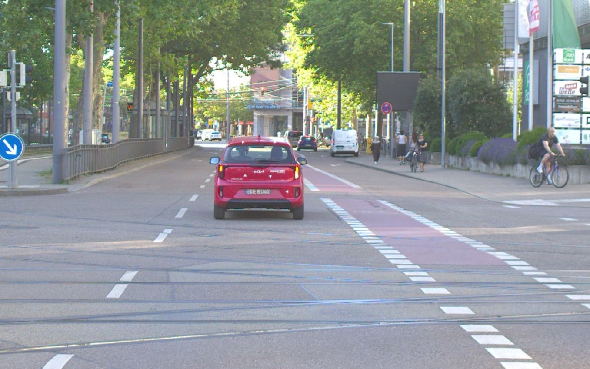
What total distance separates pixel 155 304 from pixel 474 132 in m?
55.4

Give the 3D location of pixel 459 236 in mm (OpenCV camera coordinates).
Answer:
(2581, 820, 23526)

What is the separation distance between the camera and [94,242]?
823 inches

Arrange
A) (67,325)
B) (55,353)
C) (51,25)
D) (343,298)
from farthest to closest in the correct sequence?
(51,25) > (343,298) > (67,325) > (55,353)

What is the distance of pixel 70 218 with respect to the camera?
26.1 m

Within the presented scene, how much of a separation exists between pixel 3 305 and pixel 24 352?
2.90 m

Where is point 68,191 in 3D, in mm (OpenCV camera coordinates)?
(-5329, 174, 35015)

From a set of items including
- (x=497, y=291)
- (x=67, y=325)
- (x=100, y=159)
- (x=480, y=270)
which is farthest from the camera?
(x=100, y=159)

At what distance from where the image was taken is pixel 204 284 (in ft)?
50.5

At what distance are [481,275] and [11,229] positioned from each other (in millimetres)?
9114

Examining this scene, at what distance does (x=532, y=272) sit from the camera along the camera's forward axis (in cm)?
1738

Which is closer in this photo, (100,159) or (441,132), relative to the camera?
(100,159)

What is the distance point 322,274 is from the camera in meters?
16.6

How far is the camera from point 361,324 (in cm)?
1243

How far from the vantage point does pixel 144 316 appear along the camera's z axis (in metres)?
12.6

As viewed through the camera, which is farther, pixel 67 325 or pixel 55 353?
pixel 67 325

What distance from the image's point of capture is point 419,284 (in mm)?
15796

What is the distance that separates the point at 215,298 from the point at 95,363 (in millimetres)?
3996

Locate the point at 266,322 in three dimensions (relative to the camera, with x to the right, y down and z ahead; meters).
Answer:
(-0.24, 1.14, 12.48)

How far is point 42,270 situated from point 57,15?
26764 mm

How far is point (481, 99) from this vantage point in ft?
215

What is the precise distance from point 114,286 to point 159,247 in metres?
4.88
